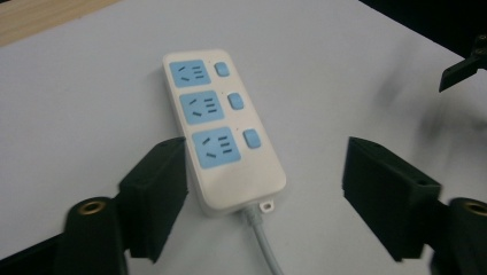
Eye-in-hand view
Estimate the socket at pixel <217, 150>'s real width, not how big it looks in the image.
3.3 cm
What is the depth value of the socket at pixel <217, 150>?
20.7 cm
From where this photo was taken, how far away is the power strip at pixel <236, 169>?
20.3 cm
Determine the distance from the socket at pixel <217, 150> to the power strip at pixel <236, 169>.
2.2 cm
